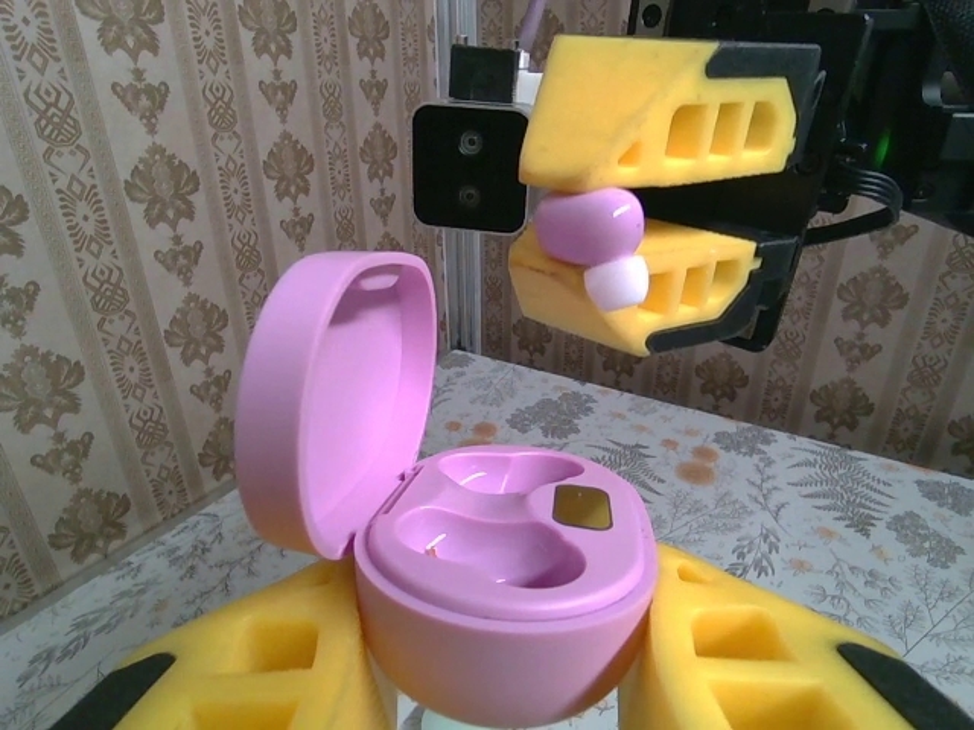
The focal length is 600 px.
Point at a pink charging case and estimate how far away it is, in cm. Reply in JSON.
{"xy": [506, 558], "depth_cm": 7.8}
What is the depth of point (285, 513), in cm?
6.4
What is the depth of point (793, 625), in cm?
6.5
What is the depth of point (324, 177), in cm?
66.9
